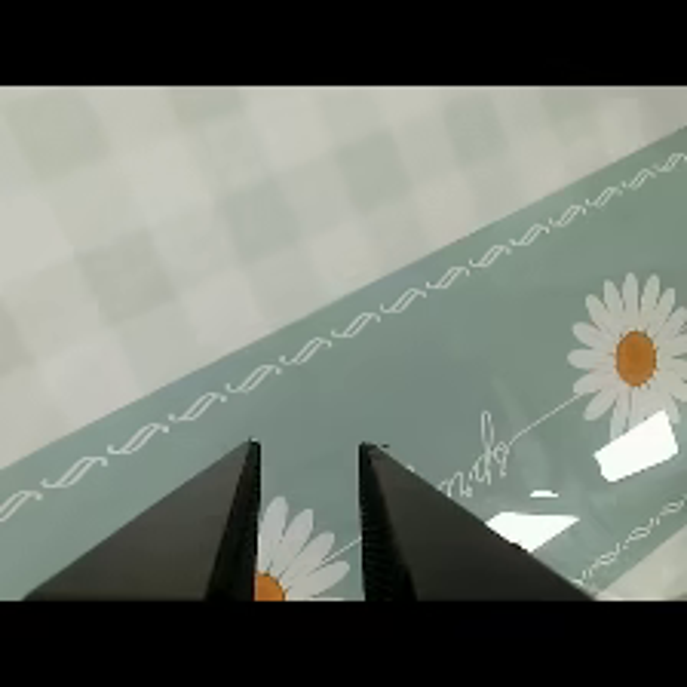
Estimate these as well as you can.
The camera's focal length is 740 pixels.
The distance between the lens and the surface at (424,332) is 43.9 centimeters.
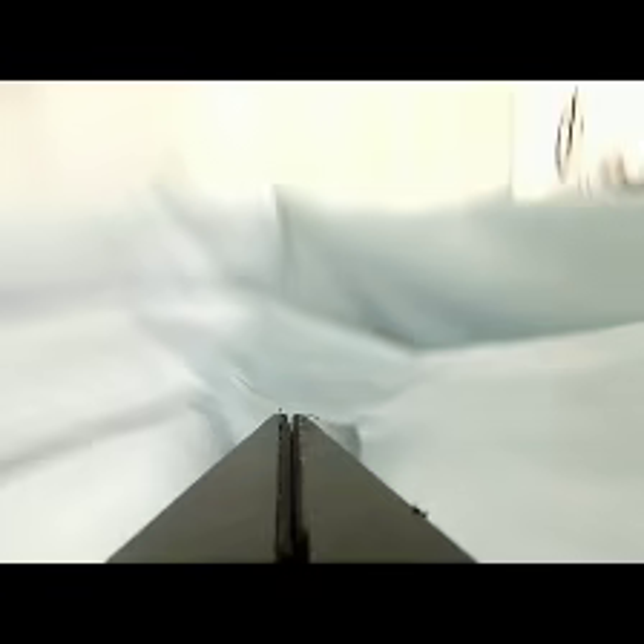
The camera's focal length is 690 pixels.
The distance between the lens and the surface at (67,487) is 27.0 centimeters.
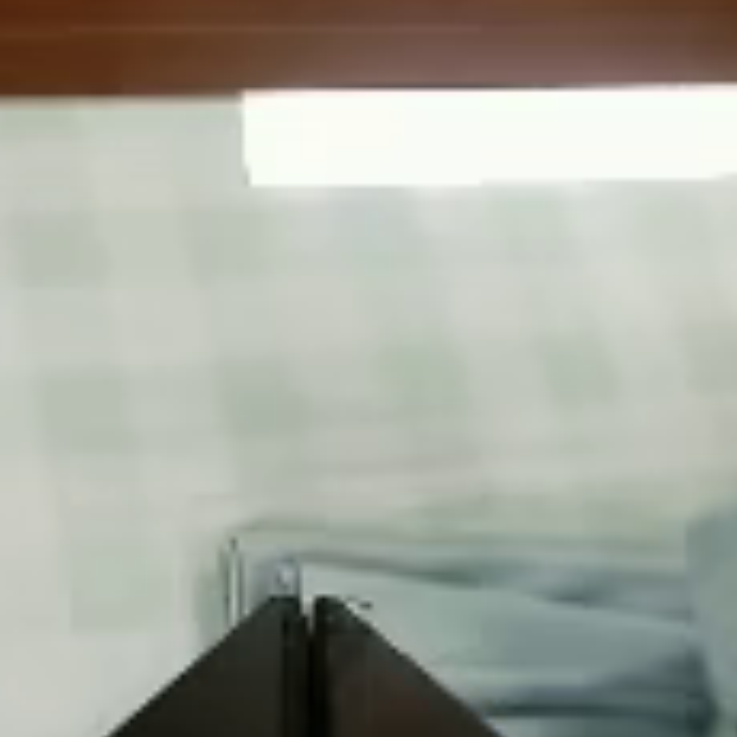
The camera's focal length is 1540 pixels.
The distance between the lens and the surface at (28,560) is 58.3 centimeters.
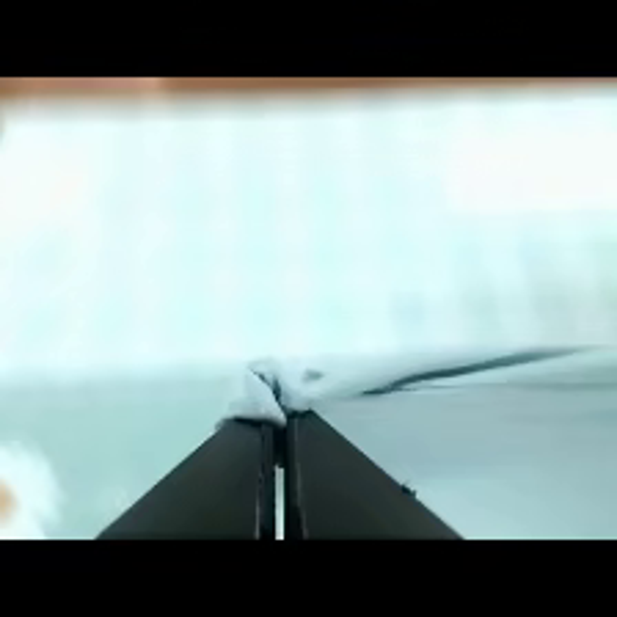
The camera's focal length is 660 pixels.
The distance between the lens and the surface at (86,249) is 65.7 centimeters.
